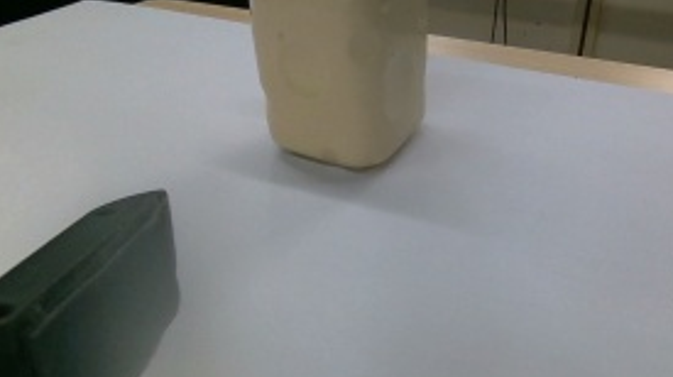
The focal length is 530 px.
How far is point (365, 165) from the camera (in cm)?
30.4
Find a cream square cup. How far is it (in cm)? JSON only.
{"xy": [338, 52], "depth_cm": 26.6}
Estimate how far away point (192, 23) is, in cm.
55.8
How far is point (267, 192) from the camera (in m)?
0.300
